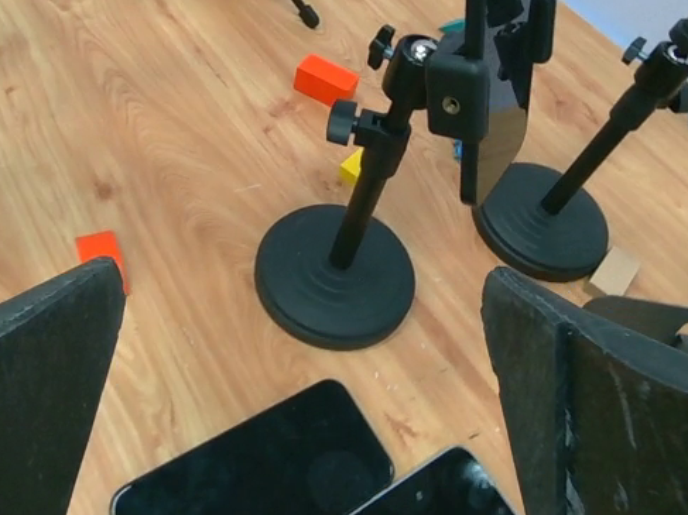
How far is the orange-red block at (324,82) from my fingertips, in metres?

~0.396 metres.

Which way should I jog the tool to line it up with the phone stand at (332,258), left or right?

Right.

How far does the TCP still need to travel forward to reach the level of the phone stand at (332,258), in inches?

~5.9 inches.

